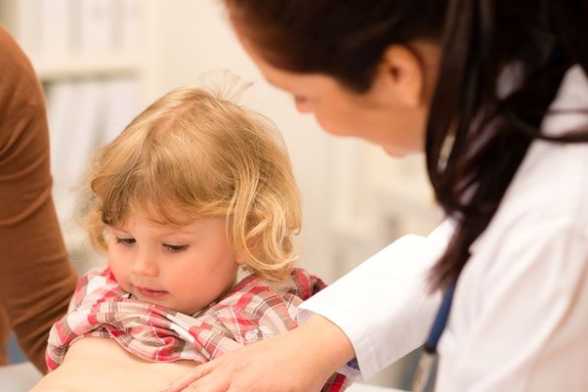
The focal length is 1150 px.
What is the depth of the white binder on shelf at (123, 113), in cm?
358.0
